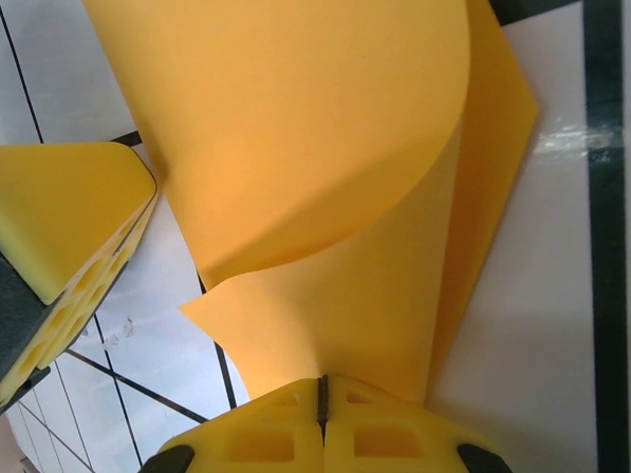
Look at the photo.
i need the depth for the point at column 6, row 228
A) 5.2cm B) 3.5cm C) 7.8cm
C
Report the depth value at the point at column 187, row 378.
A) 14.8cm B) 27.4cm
A
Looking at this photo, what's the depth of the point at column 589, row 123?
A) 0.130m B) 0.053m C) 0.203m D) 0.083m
B
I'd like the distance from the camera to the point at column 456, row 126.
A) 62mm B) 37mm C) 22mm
A
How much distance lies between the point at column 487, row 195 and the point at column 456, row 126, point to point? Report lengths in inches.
0.4in
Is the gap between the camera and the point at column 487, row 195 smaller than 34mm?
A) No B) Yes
A
